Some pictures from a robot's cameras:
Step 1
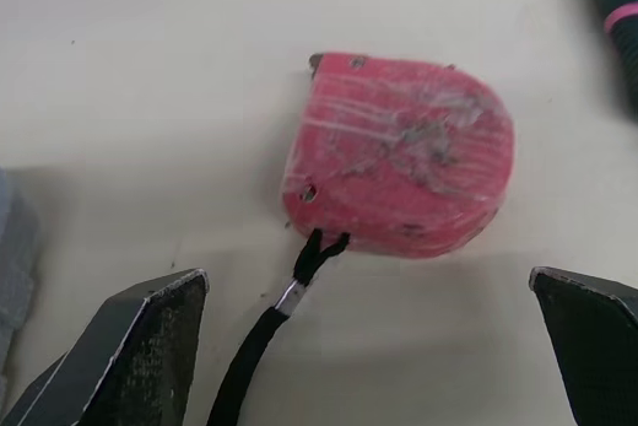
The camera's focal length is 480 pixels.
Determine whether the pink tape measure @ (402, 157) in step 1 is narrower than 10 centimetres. yes
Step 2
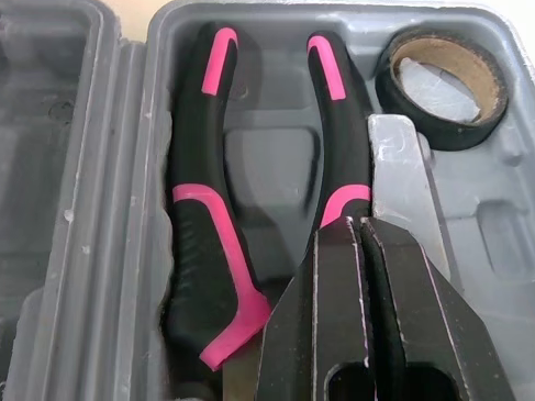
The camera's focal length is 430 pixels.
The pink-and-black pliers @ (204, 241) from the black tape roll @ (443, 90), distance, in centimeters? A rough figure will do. 9 centimetres
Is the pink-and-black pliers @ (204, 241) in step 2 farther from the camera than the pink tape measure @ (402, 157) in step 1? no
